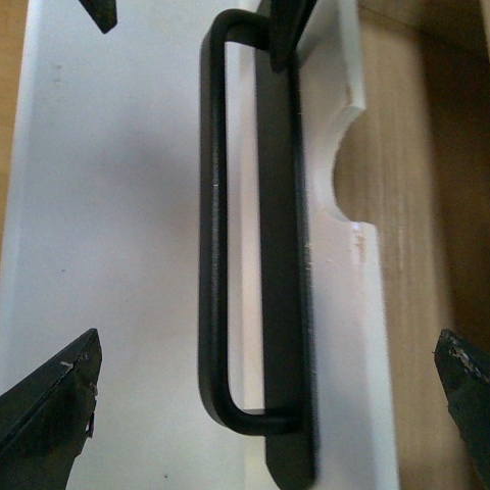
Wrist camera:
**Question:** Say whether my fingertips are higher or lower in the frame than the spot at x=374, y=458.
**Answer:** The fingertips are higher in the frame.

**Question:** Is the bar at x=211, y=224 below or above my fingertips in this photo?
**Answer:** The bar at x=211, y=224 appears above the fingertips in the photo.

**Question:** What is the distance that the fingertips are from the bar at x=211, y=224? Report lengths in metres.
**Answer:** From the fingertips, the distance to the bar at x=211, y=224 comes to 0.053 meters.

